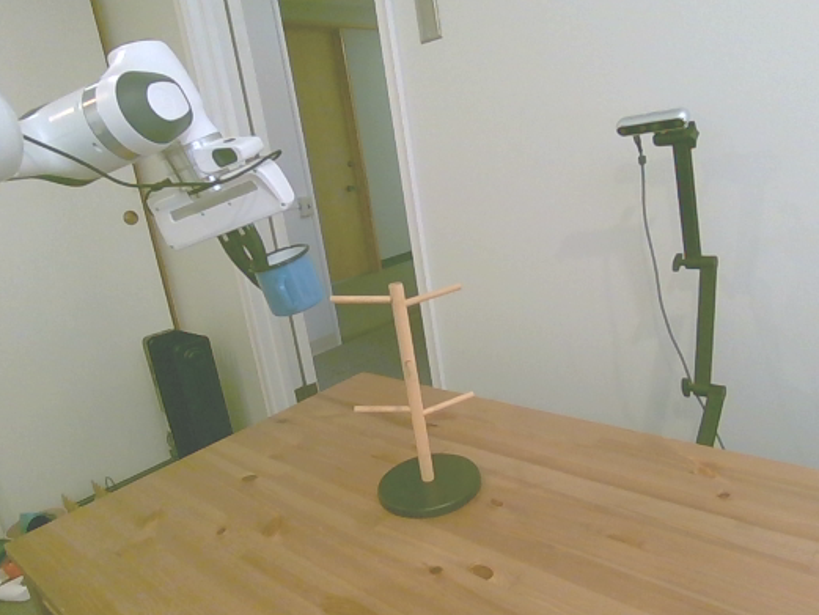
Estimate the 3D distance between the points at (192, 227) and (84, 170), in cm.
15.6
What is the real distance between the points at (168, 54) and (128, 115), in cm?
14.1
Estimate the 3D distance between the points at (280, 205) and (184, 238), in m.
0.157
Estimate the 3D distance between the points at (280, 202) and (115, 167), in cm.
19.6
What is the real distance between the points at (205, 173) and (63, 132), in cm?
15.9
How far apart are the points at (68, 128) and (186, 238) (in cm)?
21.0
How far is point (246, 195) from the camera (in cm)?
83.6
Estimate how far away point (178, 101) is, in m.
0.748
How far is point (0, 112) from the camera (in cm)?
52.0
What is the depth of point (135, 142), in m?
0.710
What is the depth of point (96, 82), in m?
0.700
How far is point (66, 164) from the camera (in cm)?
72.5
